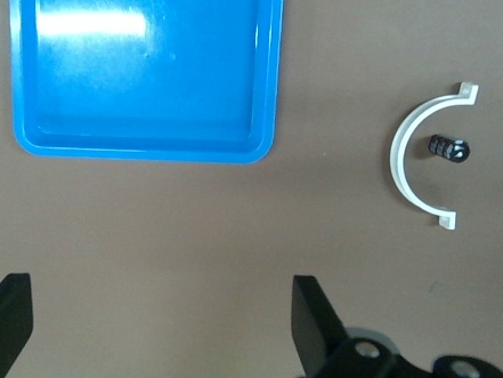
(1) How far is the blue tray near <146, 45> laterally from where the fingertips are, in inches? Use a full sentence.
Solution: Relative to the jaws, the side-to-side position of the blue tray near <146, 45> is 1.8in to the left.
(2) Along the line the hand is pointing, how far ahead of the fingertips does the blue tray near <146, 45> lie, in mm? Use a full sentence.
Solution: The approach depth from the fingertips to the blue tray near <146, 45> is about 422mm.
